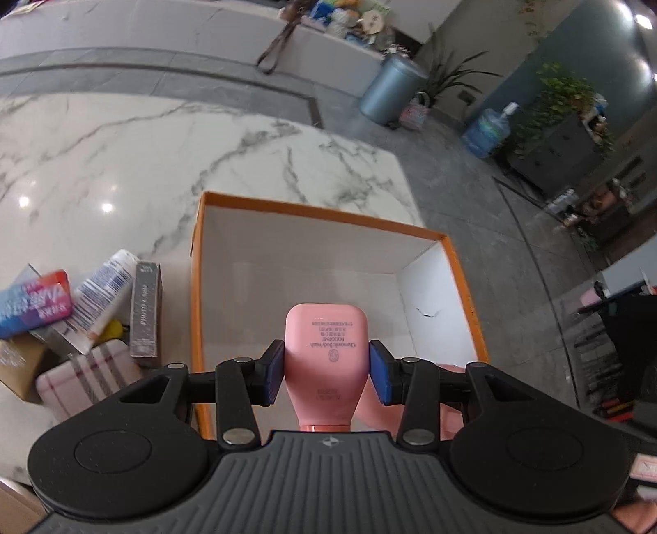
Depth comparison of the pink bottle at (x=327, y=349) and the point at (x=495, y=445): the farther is the pink bottle at (x=327, y=349).
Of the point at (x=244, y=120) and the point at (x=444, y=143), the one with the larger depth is the point at (x=444, y=143).
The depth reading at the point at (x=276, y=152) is 19 inches.
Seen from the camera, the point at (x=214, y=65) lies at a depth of 49 inches.
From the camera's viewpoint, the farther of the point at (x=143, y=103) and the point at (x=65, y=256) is the point at (x=143, y=103).
